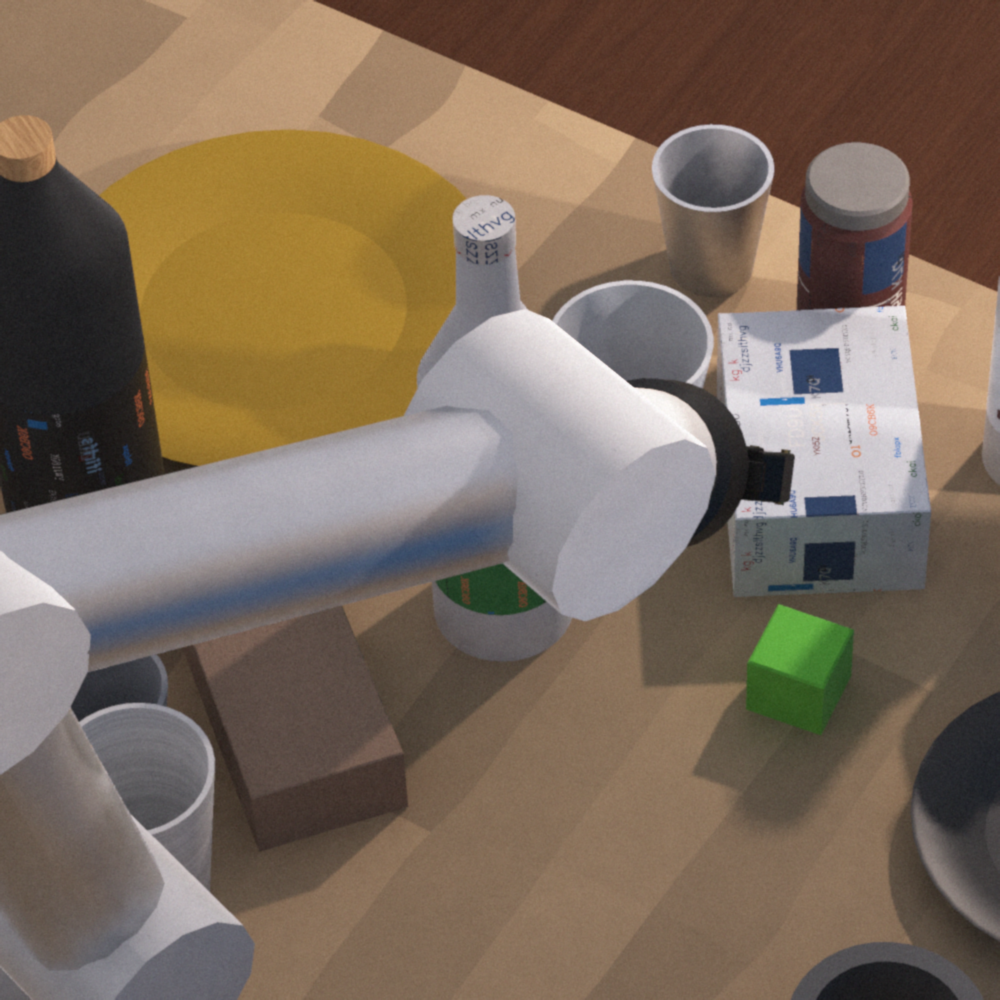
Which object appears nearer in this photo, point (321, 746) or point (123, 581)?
point (123, 581)

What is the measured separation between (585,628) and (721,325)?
187 millimetres

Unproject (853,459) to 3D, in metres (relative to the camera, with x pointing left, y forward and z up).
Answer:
(-0.188, 2.055, 0.022)

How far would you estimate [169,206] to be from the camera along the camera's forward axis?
2270mm

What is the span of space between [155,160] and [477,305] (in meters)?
0.46

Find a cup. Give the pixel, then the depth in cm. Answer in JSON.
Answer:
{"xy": [712, 205], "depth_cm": 223.5}

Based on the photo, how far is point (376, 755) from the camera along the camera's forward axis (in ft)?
6.44

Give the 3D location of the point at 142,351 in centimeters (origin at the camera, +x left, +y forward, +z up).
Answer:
(18.5, 199.9, 7.7)

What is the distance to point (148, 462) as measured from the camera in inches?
80.54

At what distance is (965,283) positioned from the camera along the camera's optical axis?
2225 mm

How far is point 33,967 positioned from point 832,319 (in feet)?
2.14

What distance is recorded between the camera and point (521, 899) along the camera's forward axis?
1.96 m

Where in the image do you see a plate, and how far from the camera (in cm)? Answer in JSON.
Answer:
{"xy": [284, 285], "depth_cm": 223.6}

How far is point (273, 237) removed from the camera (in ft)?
7.42

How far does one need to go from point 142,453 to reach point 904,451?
40.5 cm

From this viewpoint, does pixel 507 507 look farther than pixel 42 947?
No

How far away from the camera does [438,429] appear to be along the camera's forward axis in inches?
61.21

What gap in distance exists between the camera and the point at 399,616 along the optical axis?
2082mm
